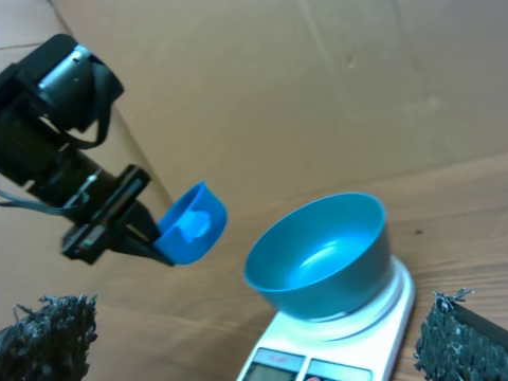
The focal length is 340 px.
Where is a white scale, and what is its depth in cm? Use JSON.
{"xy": [340, 349], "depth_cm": 32.3}
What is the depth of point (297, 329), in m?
0.36
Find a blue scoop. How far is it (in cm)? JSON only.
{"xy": [192, 225], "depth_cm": 32.8}
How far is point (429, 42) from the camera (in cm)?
51.1
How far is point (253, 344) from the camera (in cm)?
42.4
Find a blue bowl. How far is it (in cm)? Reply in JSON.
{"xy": [319, 260], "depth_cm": 43.4}
